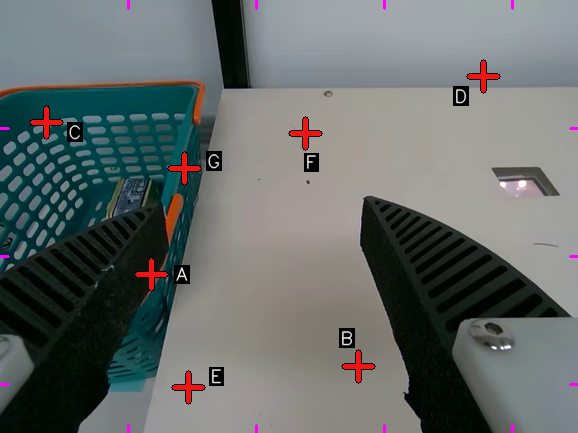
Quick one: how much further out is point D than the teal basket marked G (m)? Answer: Measured from the camera, point D sits behind the teal basket marked G by 0.236m.
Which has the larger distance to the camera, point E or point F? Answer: Comparing point E with point F, the object at greater depth is point F.
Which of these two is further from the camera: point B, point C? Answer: Of point B and point C, the more distant from the viewpoint is point C.
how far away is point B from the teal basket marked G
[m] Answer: From the teal basket marked G to point B it is 0.241m.
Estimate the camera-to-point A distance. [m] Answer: From where the picture was taken, point A is about 0.119m away.
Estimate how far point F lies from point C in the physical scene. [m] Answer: The distance separating point C and point F is roughly 0.362m.
